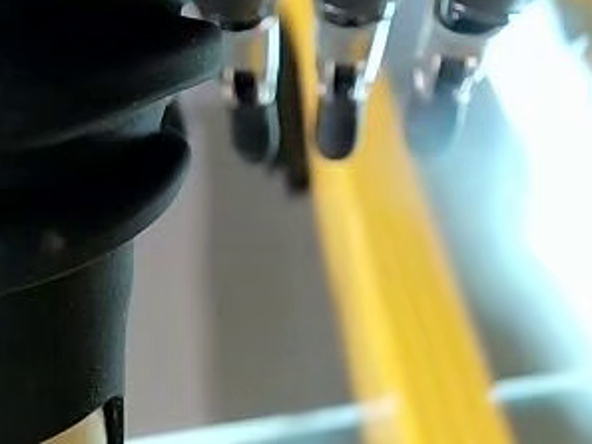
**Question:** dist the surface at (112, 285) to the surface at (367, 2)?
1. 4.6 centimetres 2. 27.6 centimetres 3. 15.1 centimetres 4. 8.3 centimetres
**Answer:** 4

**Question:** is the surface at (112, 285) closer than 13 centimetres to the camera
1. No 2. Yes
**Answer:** 2

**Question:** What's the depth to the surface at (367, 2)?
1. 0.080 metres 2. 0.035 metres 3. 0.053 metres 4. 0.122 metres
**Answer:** 4

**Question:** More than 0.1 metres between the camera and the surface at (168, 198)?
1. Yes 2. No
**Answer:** 2

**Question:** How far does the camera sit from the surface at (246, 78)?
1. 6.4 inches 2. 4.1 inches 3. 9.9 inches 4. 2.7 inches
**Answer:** 1

